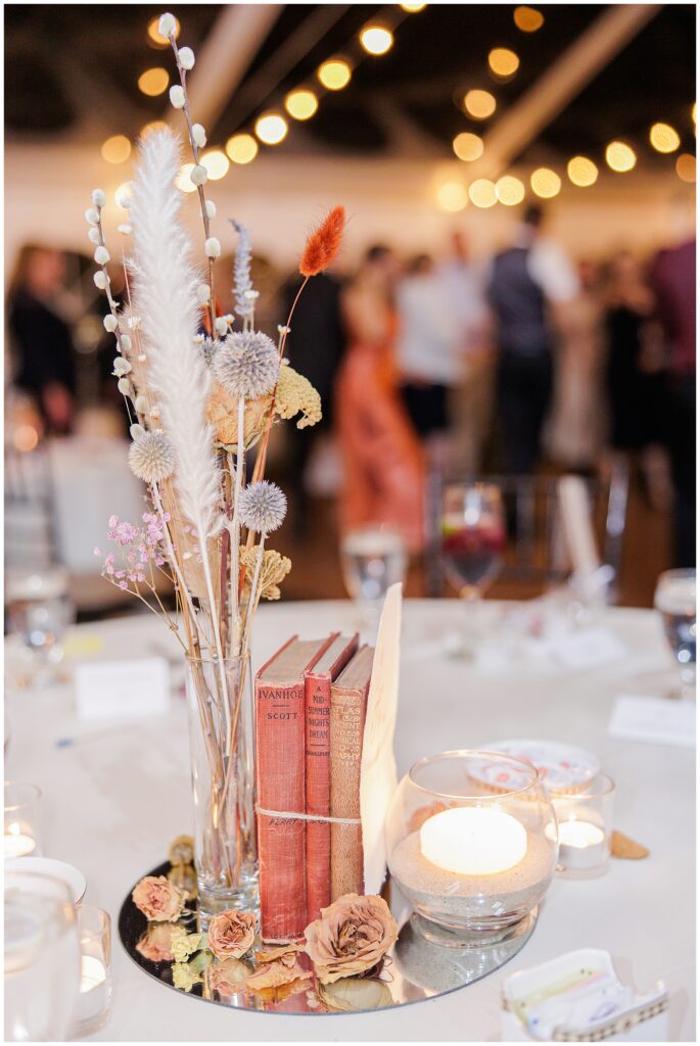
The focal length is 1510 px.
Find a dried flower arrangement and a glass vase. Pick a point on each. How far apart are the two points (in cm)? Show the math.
Dried flower arrangement: at (199, 428), depth ~ 95.2 cm
Glass vase: at (223, 785), depth ~ 103.5 cm
Gap in the image plane ~ 23.9 cm
Depth gap = 103.5 - 95.2 = 8.3 cm
Total distance = sqrt(gap in the image plane**2 + depth gap**2) = sqrt(23.9**2 + 8.3**2) = 25.3 cm
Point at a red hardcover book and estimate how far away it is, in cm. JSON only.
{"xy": [282, 787], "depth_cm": 102.7}
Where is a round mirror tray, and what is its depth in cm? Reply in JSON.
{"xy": [308, 997], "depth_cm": 98.9}
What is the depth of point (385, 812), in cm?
108.5
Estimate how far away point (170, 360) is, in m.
0.939
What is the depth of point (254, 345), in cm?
95.5
